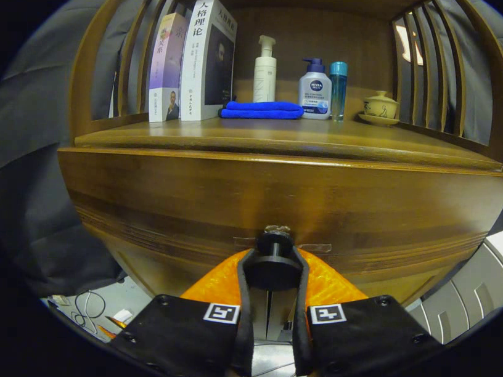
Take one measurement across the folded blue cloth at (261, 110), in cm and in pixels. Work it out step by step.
Actual size ~ 13.1 cm
Opposite edges: (220, 110), (303, 110)
Size in pixels = 303 - 220 = 83 px
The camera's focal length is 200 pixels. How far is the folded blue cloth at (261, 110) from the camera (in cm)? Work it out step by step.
Depth = focal length * actual size / size in pixels = 200 * 13.1 / 83 = 31.6 cm
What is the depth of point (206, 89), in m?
0.276
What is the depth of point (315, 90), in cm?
32.7
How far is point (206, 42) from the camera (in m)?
0.233
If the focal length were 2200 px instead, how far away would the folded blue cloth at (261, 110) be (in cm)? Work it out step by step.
Depth = focal length * actual size / size in pixels = 2200 * 13.1 / 83 = 347.2 cm
